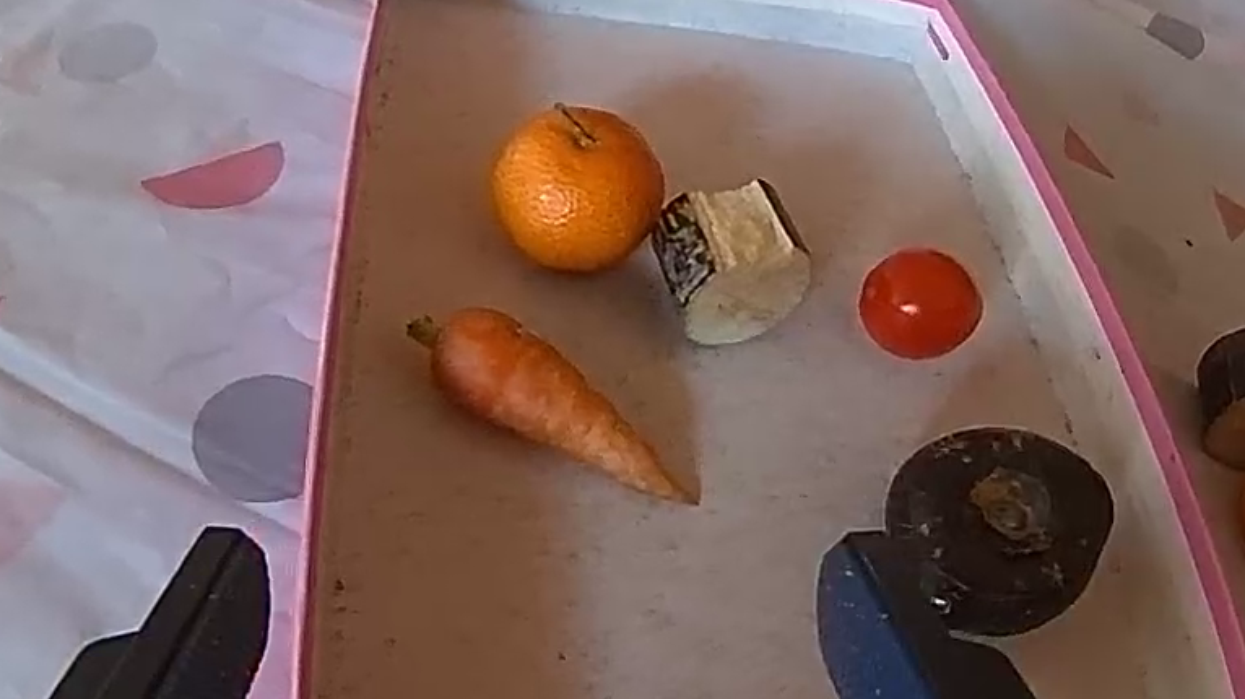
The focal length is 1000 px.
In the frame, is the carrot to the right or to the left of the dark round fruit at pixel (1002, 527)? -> left
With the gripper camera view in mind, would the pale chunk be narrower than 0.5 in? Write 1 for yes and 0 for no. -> 0
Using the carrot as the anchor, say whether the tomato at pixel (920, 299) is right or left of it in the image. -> right
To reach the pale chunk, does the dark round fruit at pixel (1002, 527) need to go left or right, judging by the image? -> left
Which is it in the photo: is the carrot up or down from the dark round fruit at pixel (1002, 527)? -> up
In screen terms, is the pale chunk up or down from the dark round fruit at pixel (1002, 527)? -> up
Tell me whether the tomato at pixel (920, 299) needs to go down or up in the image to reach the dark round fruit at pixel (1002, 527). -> down
